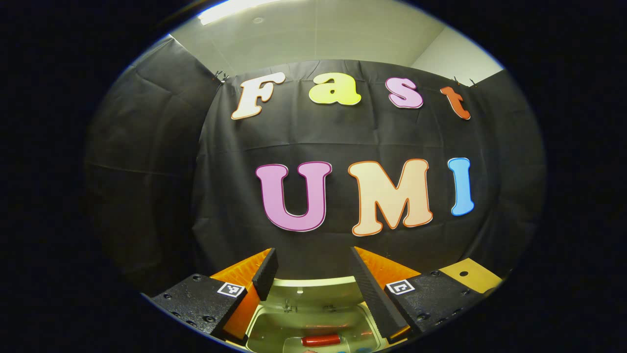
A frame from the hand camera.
Could you estimate how far the spot at pixel column 284, row 274 is from the camera? Roughly is fine.
About 57 centimeters.

the depth at the spot at pixel column 382, row 246? Roughly is fine.
51 centimeters from the camera.

Tell me the distance between the camera and the spot at pixel column 371, row 136. Roughly is fine.
Around 54 centimeters.

Check whether the distance from the camera to the spot at pixel column 287, row 223 is below 30 centimeters.
no

